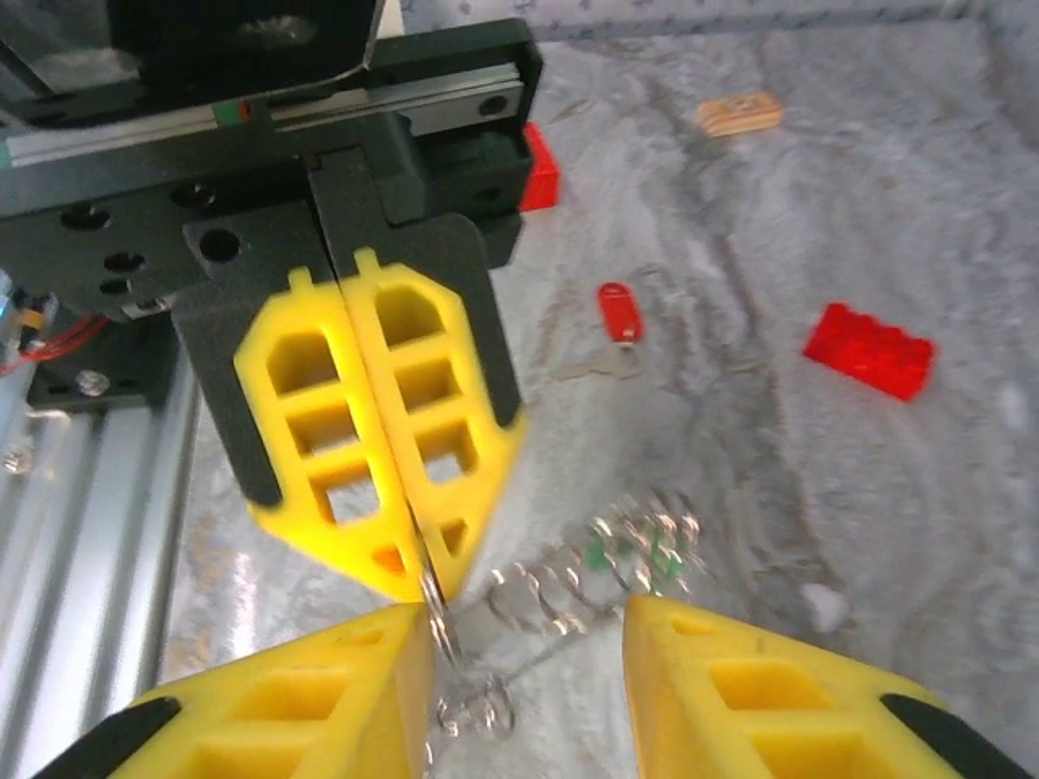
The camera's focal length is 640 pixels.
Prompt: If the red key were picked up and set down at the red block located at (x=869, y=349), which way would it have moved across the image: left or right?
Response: right

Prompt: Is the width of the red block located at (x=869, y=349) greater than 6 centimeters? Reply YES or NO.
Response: NO

